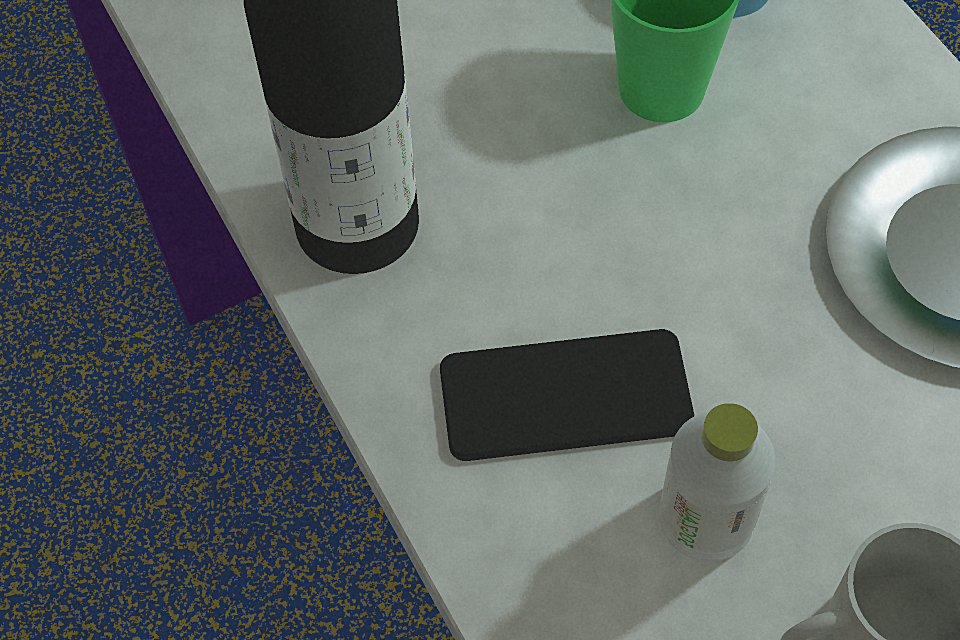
Not the pixel distance, the real one: how far is point (409, 221) from the bottle seen at (716, 483)?
A) 15.5 cm
B) 30.2 cm
Answer: B)
Which is the more distant of the bottle seen at (716, 483) and the phone seen at (564, 394)?
A) the bottle
B) the phone
Answer: B)
point (223, 248) vs point (785, 304), which is further away
A) point (223, 248)
B) point (785, 304)
Answer: A)
If you measured straight from the phone seen at (564, 394) to point (812, 477) with a ruler, what would you get?
A) 11.7 cm
B) 16.7 cm
Answer: B)
What's the as-the-crow-flies distance from point (223, 248) to point (859, 308)?
A) 572.2 cm
B) 98.0 cm
C) 176.5 cm
D) 317.8 cm
Answer: B)
Pick the nearer of point (409, 221) and point (344, 535).
A) point (409, 221)
B) point (344, 535)
Answer: A)
Guess how far point (83, 415) is from the lens.
A) 748.6 cm
B) 372.3 cm
C) 185.2 cm
Answer: C)
